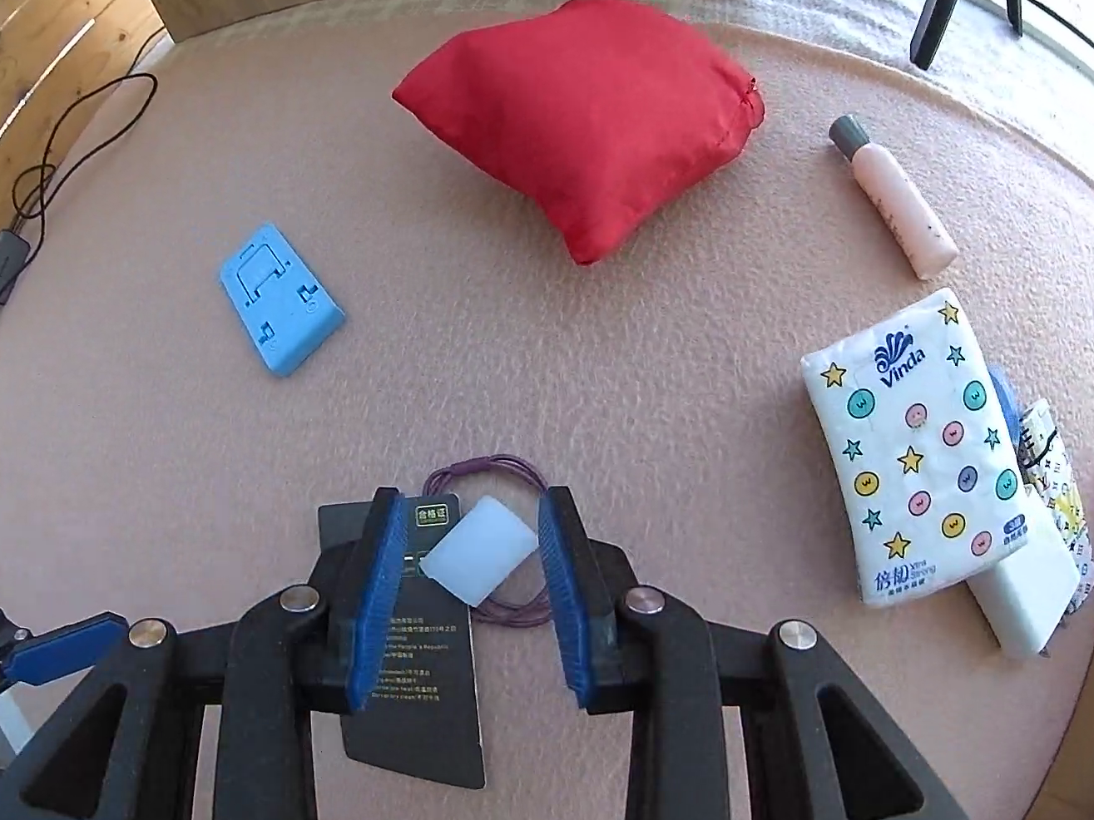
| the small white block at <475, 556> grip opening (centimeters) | 2 |
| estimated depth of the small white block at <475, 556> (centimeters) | 15 |
